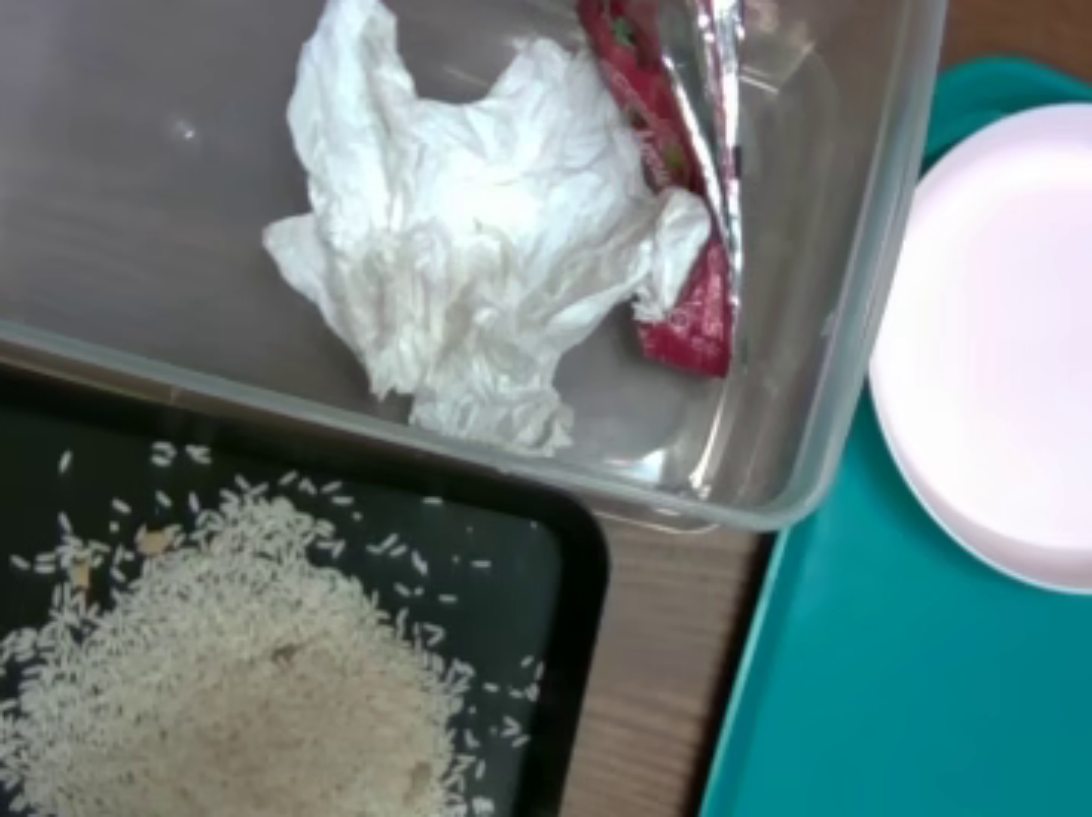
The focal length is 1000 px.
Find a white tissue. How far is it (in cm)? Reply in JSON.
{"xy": [483, 230], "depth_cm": 32.7}
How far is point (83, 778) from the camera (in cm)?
33.5
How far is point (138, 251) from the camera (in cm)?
33.6
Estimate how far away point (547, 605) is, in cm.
36.2
